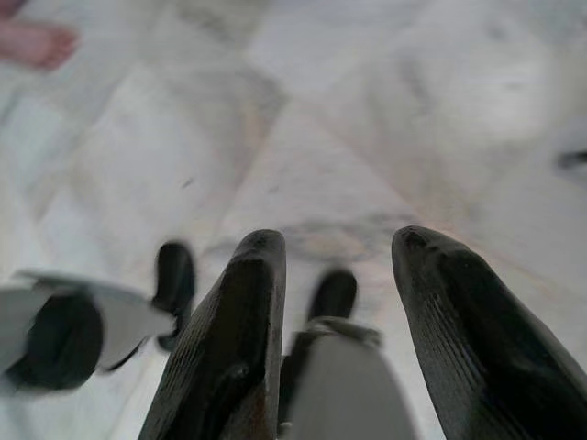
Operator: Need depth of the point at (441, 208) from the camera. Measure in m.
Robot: 0.635
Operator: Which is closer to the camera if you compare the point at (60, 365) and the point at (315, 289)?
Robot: point at (60, 365)
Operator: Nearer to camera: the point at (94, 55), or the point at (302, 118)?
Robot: point at (302, 118)
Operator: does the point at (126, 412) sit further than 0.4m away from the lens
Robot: Yes.
